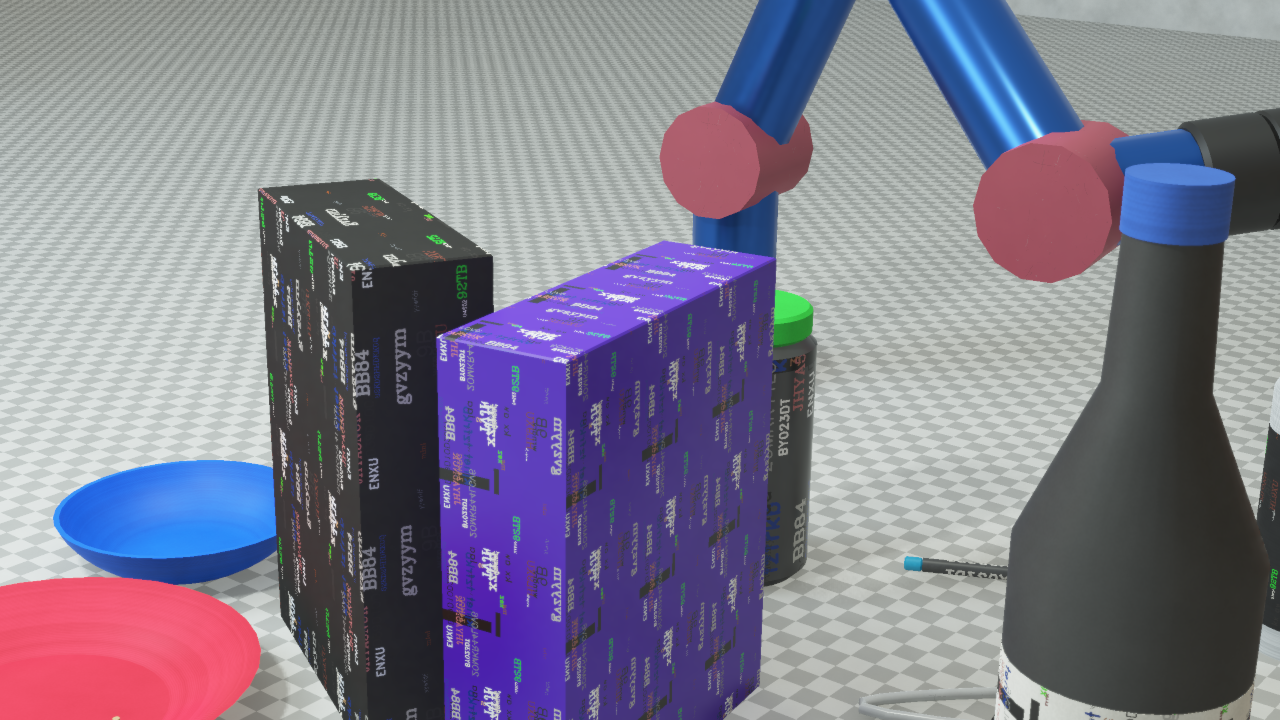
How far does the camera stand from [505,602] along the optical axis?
0.67 metres

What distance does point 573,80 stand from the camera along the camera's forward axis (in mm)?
2492

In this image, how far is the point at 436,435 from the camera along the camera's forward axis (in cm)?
72.9

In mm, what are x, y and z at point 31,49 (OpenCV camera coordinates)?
(-926, -473, 2694)

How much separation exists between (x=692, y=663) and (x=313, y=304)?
8.81 inches

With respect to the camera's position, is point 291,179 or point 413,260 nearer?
point 413,260

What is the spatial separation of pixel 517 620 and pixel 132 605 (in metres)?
0.28

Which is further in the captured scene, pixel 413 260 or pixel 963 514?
pixel 963 514

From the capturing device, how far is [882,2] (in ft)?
11.24

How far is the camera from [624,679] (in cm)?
70.9

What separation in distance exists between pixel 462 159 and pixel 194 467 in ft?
3.29

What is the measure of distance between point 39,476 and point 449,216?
0.70m

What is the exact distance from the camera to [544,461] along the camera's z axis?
2.111ft

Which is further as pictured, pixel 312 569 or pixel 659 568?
pixel 312 569

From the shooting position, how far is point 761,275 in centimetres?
75.7

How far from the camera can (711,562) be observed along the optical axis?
0.76 m

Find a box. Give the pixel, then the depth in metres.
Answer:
(609, 492), 0.671 metres

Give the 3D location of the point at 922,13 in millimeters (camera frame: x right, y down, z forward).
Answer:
(166, -204, 1042)
